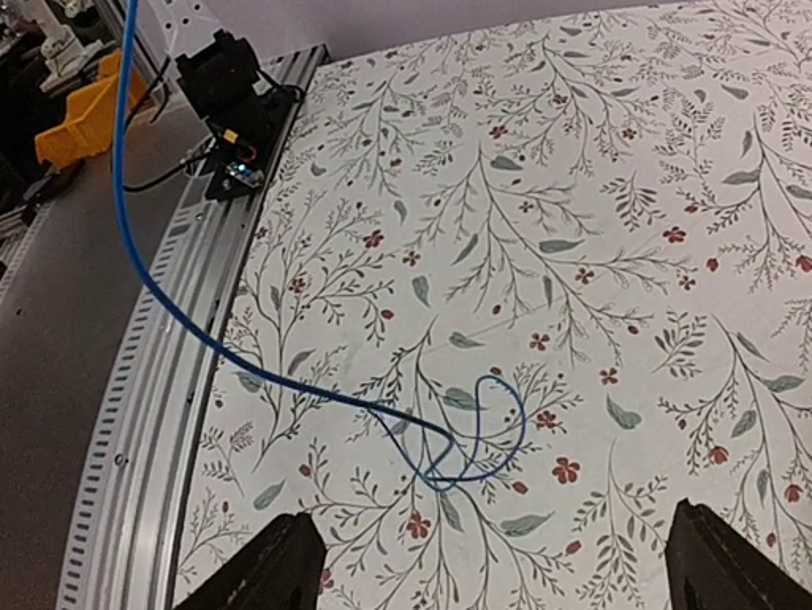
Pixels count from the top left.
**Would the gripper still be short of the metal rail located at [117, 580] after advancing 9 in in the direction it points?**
No.

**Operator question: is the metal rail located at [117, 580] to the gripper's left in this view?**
Yes.

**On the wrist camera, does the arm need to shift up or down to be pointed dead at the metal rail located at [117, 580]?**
down

